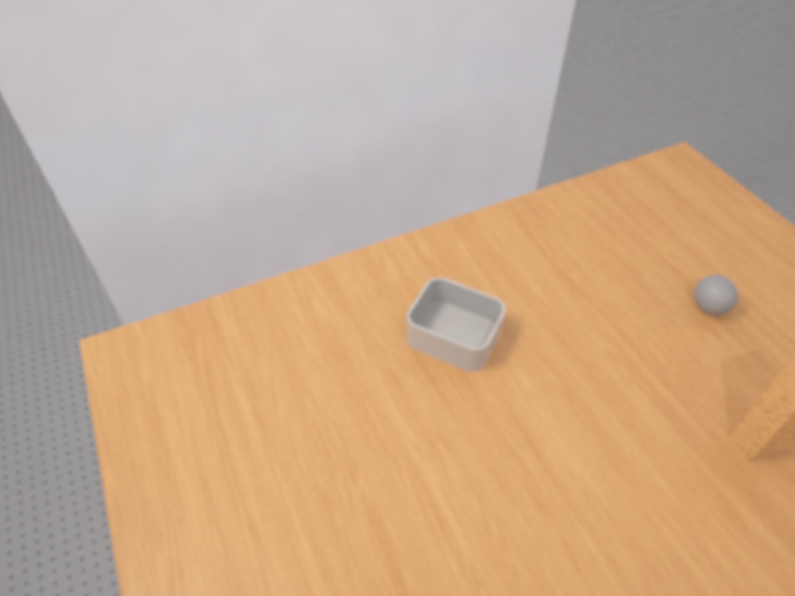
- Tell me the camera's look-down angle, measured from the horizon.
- 50°
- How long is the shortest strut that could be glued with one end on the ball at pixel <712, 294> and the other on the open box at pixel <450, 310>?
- 19 cm
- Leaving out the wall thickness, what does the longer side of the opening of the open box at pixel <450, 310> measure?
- 7 cm
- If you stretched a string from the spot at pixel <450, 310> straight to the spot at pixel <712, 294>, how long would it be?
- 25 cm
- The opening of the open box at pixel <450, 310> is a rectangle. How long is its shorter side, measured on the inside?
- 6 cm
